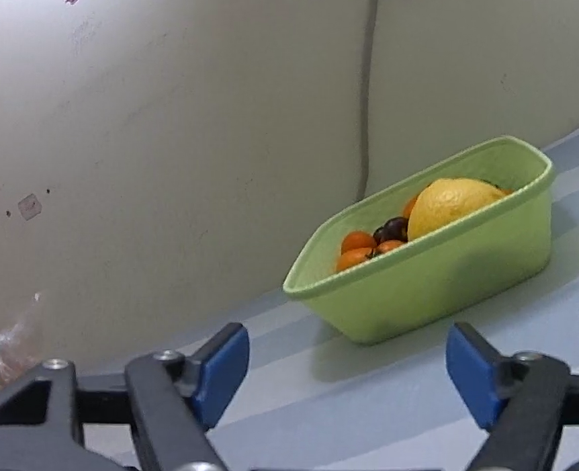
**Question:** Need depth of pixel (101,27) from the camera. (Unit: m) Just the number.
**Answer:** 0.484

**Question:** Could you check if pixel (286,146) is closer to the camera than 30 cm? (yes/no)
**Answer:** no

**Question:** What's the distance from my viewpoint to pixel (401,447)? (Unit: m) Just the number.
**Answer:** 0.203

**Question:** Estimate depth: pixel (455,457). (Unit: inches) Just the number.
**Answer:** 7.0

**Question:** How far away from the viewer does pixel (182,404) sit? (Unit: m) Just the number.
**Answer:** 0.079

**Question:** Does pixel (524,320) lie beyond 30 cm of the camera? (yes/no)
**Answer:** no

